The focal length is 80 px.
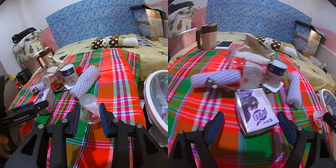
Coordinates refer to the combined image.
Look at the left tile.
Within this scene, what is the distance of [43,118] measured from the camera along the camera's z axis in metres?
0.186

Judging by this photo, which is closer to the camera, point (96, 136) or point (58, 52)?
point (96, 136)

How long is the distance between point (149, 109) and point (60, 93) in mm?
256

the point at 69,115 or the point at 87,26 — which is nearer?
the point at 69,115

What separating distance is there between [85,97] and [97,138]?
0.079 meters

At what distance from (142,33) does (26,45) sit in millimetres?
1814

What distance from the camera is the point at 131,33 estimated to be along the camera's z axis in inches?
39.40

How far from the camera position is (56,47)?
1.499 m

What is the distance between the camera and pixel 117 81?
20.9 centimetres

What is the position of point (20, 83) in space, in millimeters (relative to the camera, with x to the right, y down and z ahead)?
(-1035, -21, 976)

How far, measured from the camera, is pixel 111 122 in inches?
2.90

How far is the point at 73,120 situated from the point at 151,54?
66.4cm

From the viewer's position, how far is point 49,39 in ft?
4.567

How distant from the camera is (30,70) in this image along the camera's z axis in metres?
1.112

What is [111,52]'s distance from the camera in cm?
36.5

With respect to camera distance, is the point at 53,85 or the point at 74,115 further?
the point at 53,85

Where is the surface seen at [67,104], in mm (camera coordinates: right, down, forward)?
(-44, 55, 206)
